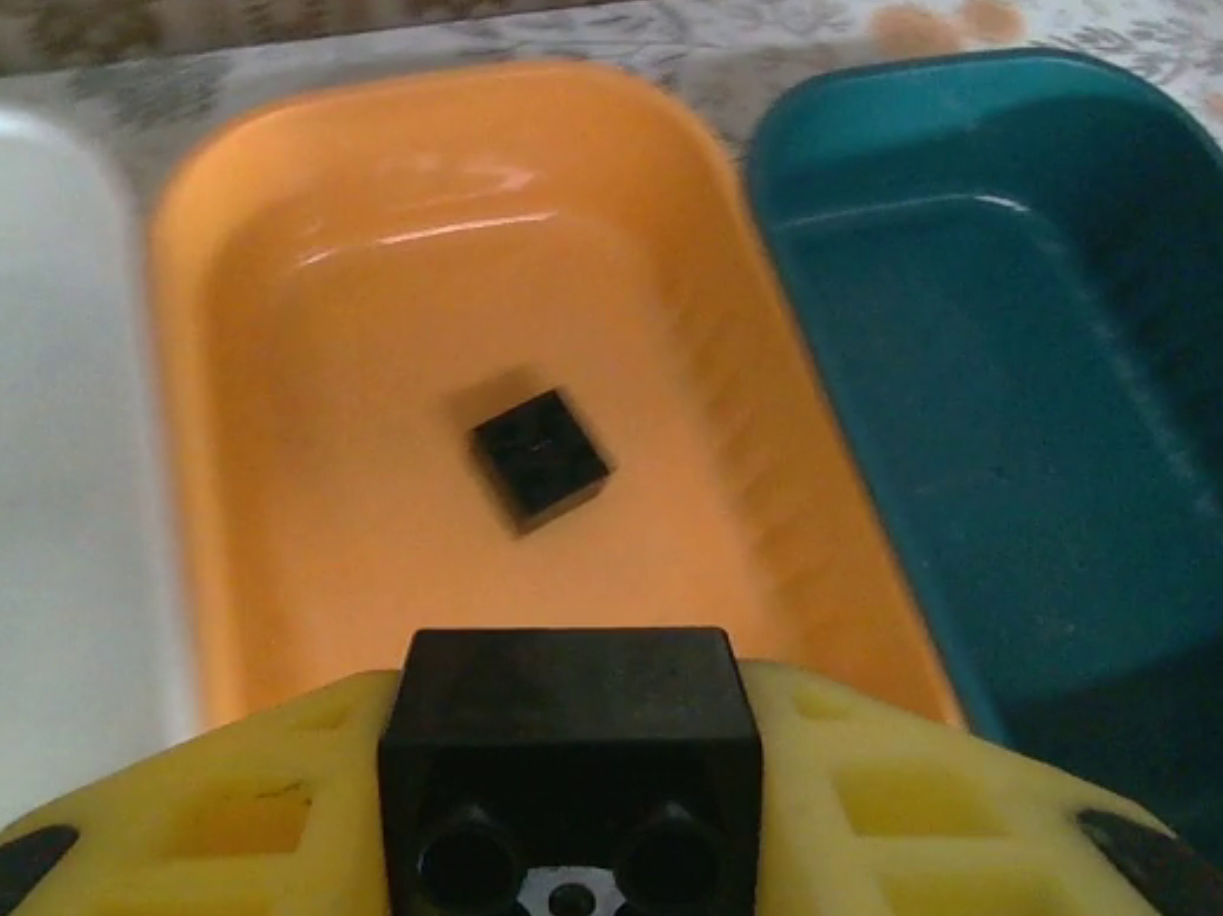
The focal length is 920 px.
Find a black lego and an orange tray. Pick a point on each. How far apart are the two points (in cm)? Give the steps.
Black lego: pixel (568, 725), depth ~ 7.0 cm
Orange tray: pixel (334, 403), depth ~ 28.8 cm
Difference across the image ~ 7.3 cm
Depth difference = 28.8 - 7.0 = 21.8 cm
Distance = sqrt(difference across the image**2 + depth difference**2) = sqrt(7.3**2 + 21.8**2) = 23.0 cm
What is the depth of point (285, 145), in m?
0.267
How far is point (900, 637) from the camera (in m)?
0.218
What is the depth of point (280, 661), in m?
0.245
